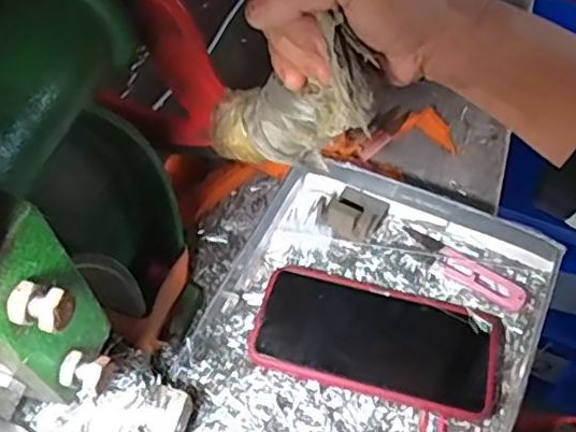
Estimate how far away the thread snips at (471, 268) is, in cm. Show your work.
Edge pixels: (404, 229), (527, 297)
Physical size ≈ 10.4 cm
Size in the image = √((527 − 404)² + (297 − 229)²) = 141 px
Focal length ≈ 660 px
Depth = focal length × physical size / size in the image = 660 × 10.4 / 141 = 48.7 cm
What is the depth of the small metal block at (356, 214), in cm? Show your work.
Edge pixels: (327, 205), (379, 227)
Physical size ≈ 4.3 cm
Size in the image = √((379 − 327)² + (227 − 205)²) = 56 px
Depth = focal length × physical size / size in the image = 660 × 4.3 / 56 = 50.7 cm
